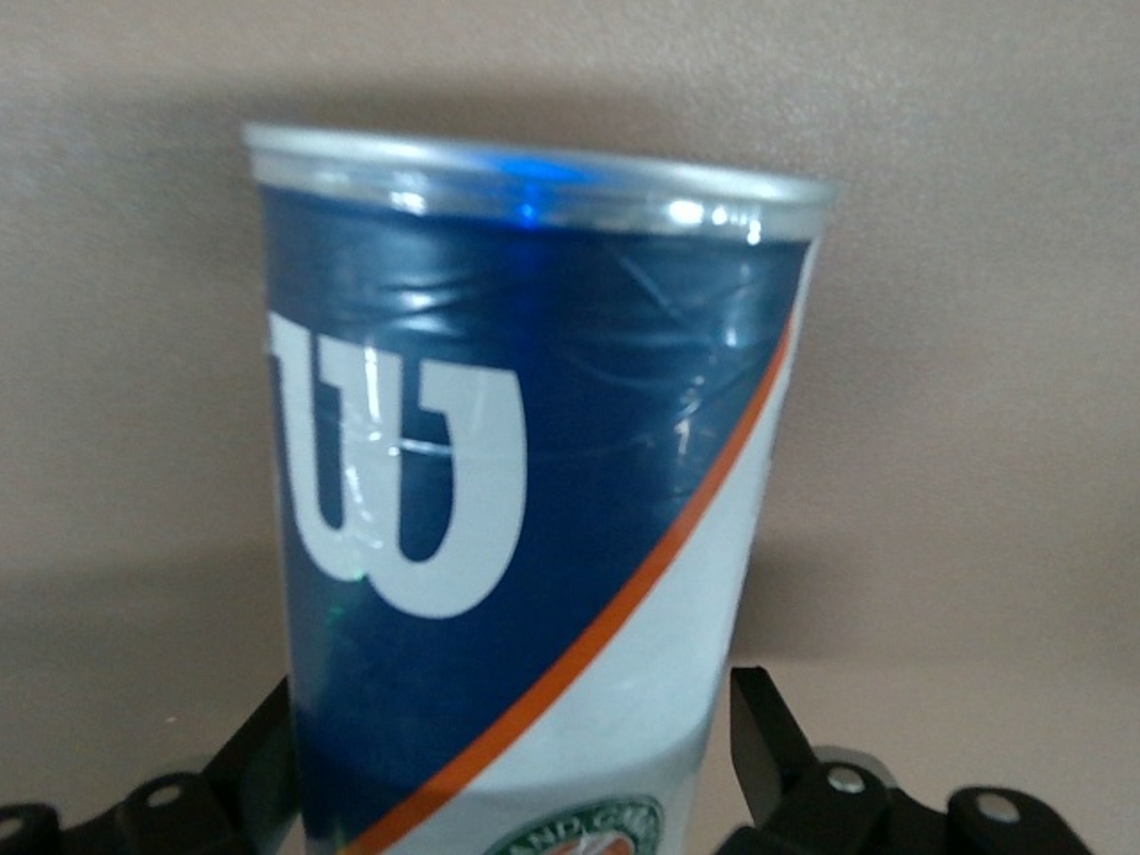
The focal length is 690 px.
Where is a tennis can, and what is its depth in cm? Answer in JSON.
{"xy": [537, 501], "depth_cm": 9.1}
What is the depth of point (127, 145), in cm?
12.7
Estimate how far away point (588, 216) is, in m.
0.084
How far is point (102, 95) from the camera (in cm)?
12.4
